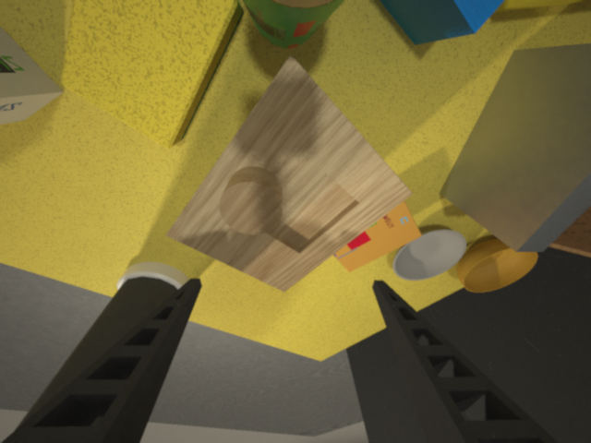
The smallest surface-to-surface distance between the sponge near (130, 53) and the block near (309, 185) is 3.4 cm.
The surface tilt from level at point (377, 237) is 0 degrees.
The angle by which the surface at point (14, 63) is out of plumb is 0 degrees.
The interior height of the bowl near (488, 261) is 3.0 cm.
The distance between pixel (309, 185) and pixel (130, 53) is 14.4 cm.
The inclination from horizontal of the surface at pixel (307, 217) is 0 degrees.
